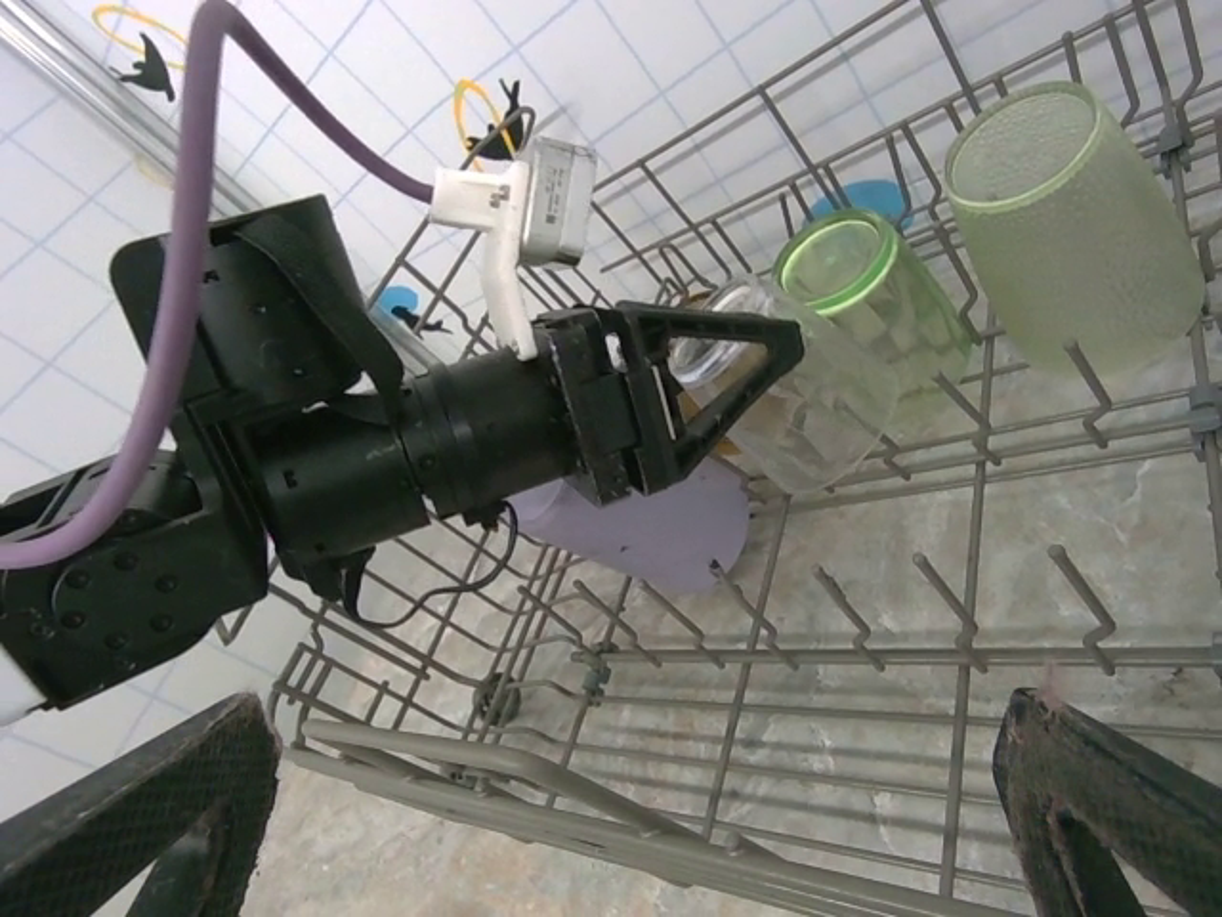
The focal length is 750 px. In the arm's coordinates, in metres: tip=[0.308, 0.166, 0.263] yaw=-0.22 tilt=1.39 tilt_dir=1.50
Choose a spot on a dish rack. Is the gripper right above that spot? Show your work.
Dish rack: pixel (770, 740)
Going straight down, the gripper lands: below the image
Error right in the image ~ -0.113 m
Error up in the image ~ 0.153 m
Image right, in the arm's axes = (cos(yaw), sin(yaw)) = (cos(-0.22), sin(-0.22)) = (0.976, -0.218)
Image up, in the arm's axes = (-sin(yaw), cos(yaw)) = (0.218, 0.976)
Move = error right * image right + error up * image up = -0.113 * (0.976, -0.218) + 0.153 * (0.218, 0.976) = (-0.077, 0.174) m
Goal = tip + move = (0.308, 0.166) + (-0.077, 0.174) = (0.231, 0.340) m
Distance to move = sqrt((-0.077)**2 + 0.174**2) = 0.190 m
Lined up (within 0.02 m)? 0.190 >= 0.02, so no
